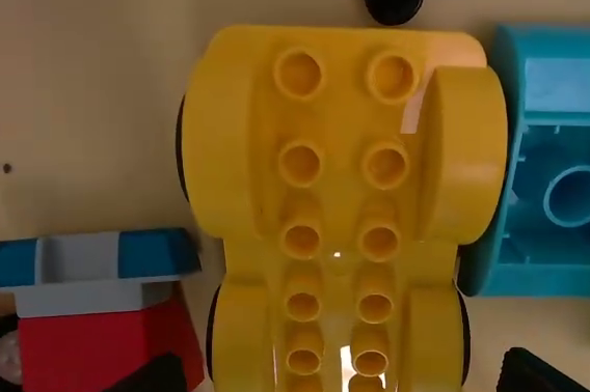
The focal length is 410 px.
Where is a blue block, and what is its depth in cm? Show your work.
Position in the image: (567, 276)
Edges: (560, 297), (565, 26)
Size in pixels = sqrt((565 - 560)**2 + (297 - 26)**2) = 271 px
Real size ~ 6.0 cm
Depth = focal length * real size / size in pixels = 410 * 6.0 / 271 = 9.1 cm
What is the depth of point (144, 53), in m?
0.092
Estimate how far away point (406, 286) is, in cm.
9.2
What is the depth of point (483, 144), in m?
0.074
